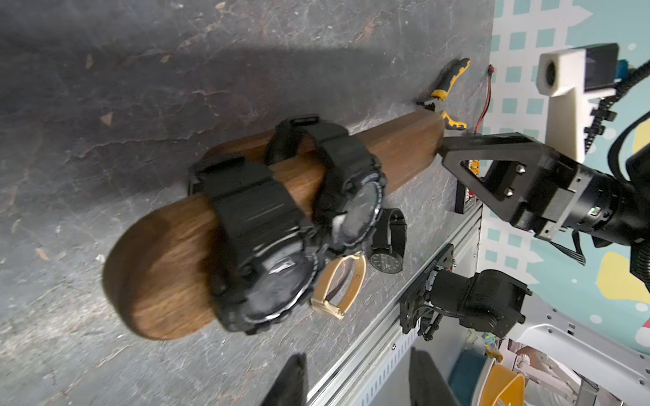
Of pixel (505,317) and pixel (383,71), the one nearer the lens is pixel (383,71).
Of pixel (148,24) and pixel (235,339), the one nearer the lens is pixel (148,24).
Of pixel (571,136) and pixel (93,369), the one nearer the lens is pixel (93,369).
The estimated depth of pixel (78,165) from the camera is 15.6 centimeters.
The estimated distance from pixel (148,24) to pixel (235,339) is 20.1 centimeters.
